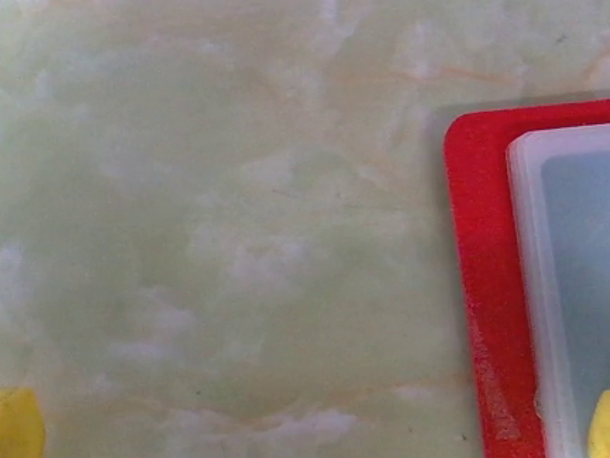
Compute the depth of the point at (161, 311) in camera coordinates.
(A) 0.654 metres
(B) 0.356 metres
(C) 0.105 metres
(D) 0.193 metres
C
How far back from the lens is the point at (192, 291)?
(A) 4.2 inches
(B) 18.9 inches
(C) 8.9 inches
A
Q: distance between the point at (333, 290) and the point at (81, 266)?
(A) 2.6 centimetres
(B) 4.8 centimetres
B
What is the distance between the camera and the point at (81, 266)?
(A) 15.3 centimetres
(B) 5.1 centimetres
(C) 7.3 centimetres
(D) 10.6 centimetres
D
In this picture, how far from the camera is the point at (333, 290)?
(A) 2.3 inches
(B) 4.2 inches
B
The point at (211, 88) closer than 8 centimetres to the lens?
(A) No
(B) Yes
A
